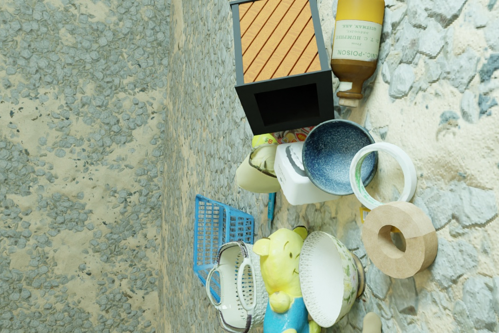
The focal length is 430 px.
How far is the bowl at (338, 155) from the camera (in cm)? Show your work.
Endpoints: (301, 157), (378, 157)
True span ~ 11.6 cm
Span in pixels = 378 - 301 = 77 px
Distance from the camera = focal length * true span / span in pixels = 430 * 11.6 / 77 = 64.8 cm
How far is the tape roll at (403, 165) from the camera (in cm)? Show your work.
Endpoints: (349, 175), (416, 175)
True span ~ 9.1 cm
Span in pixels = 416 - 349 = 67 px
Distance from the camera = focal length * true span / span in pixels = 430 * 9.1 / 67 = 58.4 cm
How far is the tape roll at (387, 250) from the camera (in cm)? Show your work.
Endpoints: (399, 201), (399, 278)
True span ~ 9.8 cm
Span in pixels = 278 - 201 = 77 px
Distance from the camera = focal length * true span / span in pixels = 430 * 9.8 / 77 = 54.7 cm
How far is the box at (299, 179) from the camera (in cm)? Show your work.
Endpoints: (278, 144), (317, 202)
True span ~ 11.7 cm
Span in pixels = sqrt((317 - 278)**2 + (202 - 144)**2) = 70 px
Distance from the camera = focal length * true span / span in pixels = 430 * 11.7 / 70 = 71.9 cm
